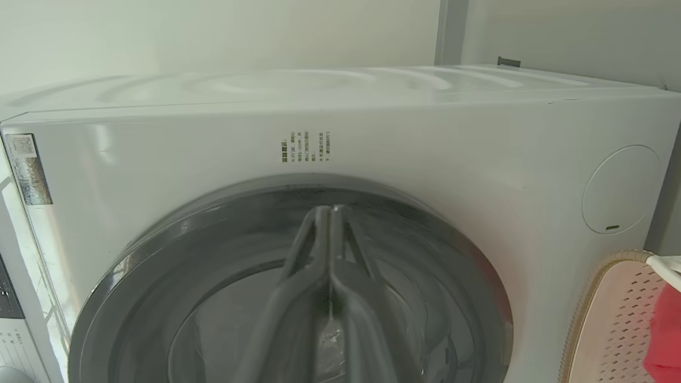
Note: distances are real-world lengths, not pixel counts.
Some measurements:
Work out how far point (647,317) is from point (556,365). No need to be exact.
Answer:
16 centimeters
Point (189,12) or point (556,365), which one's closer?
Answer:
Point (556,365)
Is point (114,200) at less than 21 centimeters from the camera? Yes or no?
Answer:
No
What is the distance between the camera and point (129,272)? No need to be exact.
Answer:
37 centimeters
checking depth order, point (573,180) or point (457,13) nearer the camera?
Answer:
Point (573,180)
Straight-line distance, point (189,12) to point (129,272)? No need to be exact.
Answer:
67 centimeters
